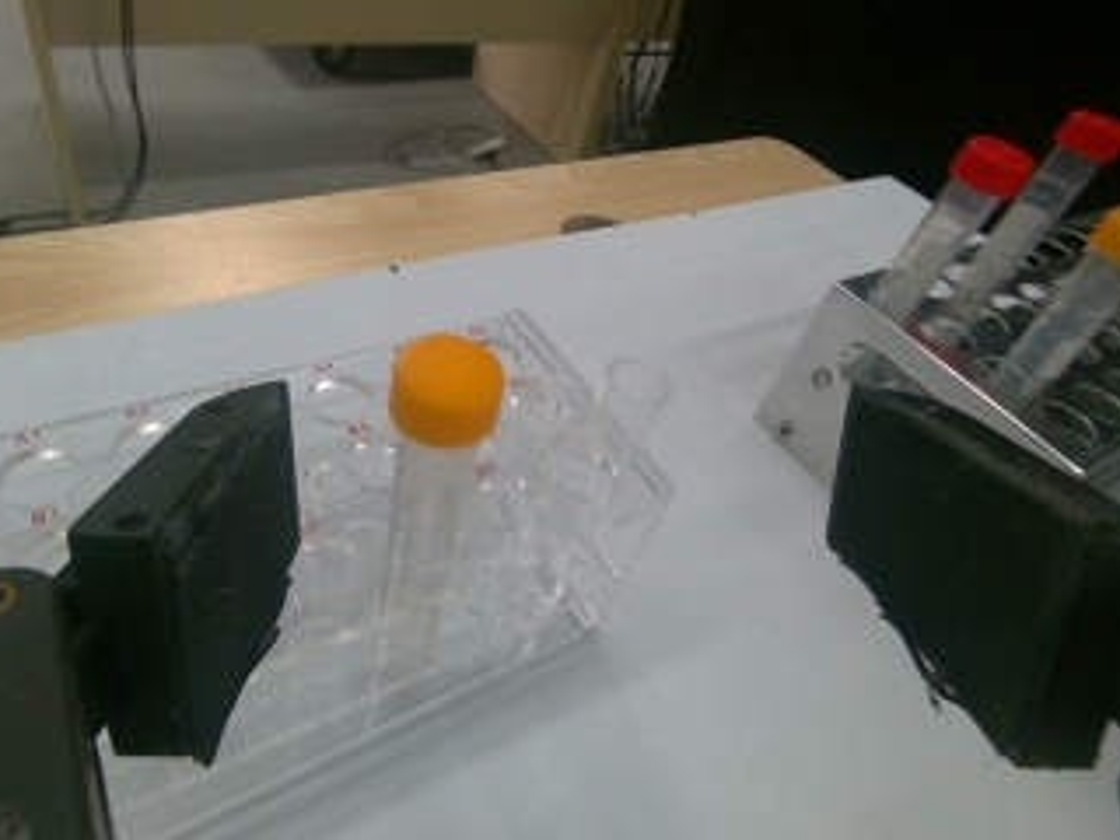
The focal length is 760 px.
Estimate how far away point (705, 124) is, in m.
1.39
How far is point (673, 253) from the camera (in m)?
0.42
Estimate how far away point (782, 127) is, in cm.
125.2
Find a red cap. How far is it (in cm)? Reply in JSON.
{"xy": [995, 166], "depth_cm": 23.8}
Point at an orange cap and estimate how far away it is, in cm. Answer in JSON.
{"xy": [446, 390], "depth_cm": 13.5}
